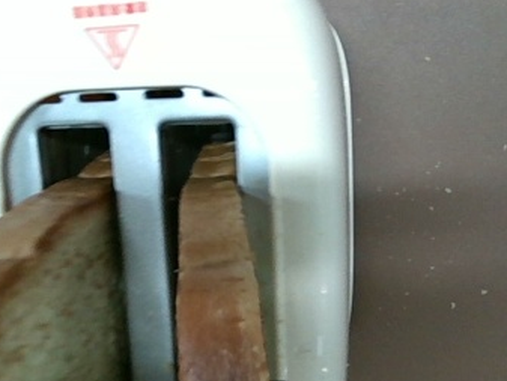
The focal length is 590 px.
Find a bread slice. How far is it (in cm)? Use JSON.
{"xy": [224, 374], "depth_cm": 12.1}
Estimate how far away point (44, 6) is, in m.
0.182
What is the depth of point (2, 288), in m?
0.137
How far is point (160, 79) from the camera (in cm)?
18.3
